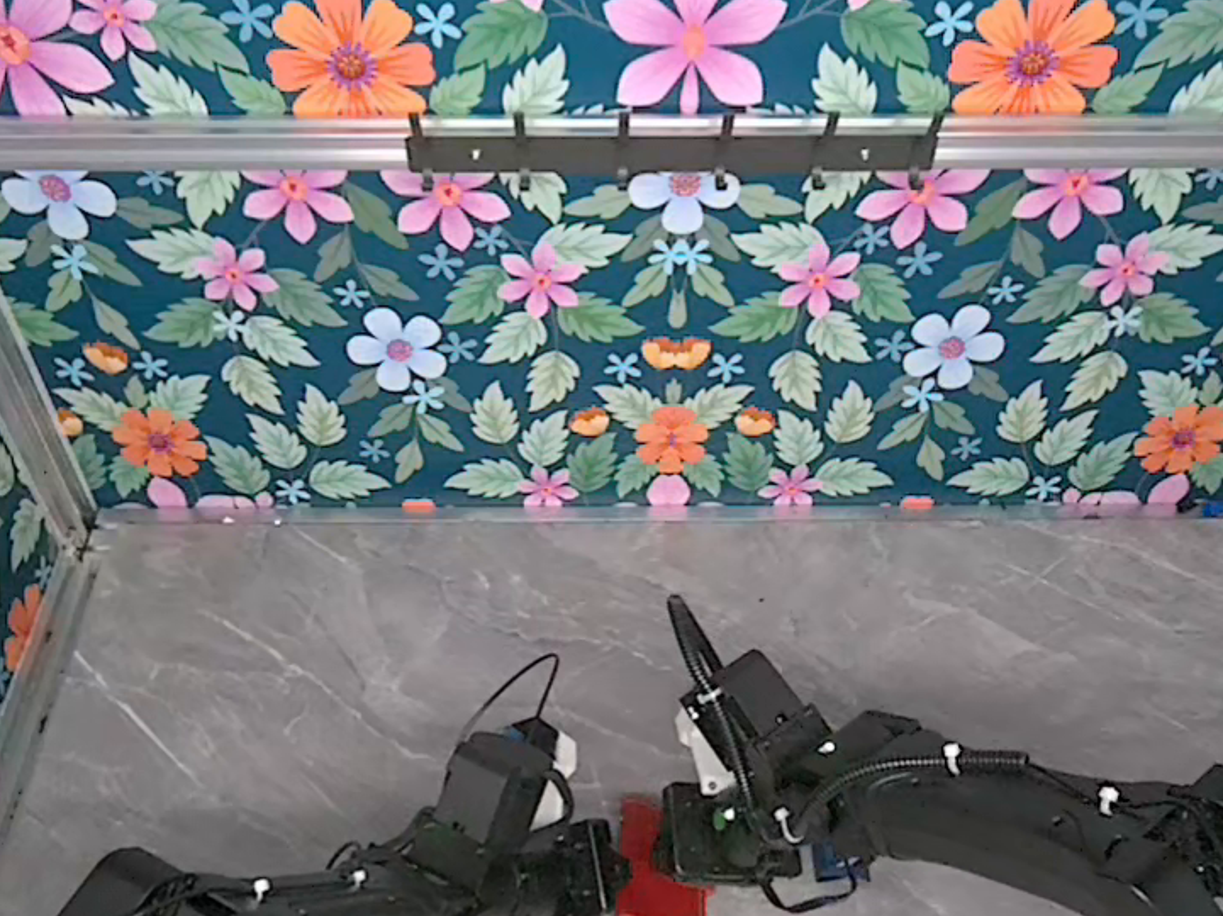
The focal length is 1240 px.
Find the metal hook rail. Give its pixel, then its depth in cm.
(519, 153), 94.1 cm
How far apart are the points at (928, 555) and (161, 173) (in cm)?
76.0
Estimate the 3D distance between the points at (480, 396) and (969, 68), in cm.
50.0
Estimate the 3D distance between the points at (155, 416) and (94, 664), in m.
0.24
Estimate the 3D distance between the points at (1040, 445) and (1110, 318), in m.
0.15
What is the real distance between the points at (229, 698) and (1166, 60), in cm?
90.9
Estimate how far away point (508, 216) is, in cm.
101.9
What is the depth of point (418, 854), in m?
0.77
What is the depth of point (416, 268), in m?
1.06
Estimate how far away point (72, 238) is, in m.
1.03
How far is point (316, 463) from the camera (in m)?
1.23
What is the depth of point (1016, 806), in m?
0.60
